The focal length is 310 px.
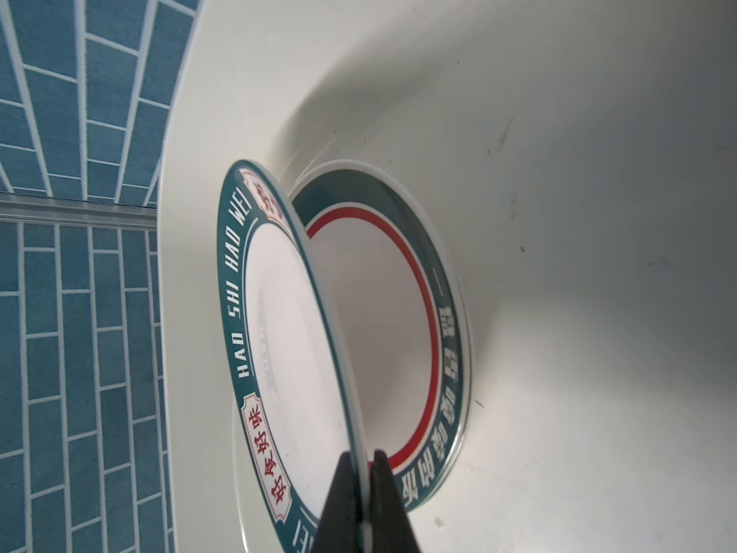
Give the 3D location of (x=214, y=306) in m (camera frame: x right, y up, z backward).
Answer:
(-0.120, -0.022, -0.236)

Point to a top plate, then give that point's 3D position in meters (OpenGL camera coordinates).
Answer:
(288,335), at (-0.044, -0.031, -0.169)

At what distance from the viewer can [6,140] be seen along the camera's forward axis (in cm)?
34.8

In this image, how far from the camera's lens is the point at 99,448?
19.12 inches

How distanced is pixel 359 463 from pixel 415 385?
7.2 cm

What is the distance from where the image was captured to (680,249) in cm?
9.1

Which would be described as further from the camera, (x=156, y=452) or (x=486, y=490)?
(x=156, y=452)

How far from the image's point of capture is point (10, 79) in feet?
0.907

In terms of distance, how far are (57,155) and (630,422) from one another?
591mm

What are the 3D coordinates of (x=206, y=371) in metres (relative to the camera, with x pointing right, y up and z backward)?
(-0.128, -0.071, -0.238)

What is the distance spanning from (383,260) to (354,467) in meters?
0.095

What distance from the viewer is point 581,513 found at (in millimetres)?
105

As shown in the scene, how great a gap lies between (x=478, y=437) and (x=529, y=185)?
99 mm

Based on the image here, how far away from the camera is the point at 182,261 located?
0.735 ft

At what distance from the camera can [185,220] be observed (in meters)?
0.219

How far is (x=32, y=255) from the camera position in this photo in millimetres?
476

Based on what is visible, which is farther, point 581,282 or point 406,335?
point 406,335

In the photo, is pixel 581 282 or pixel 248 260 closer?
pixel 581 282

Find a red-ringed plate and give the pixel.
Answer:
(388, 311)
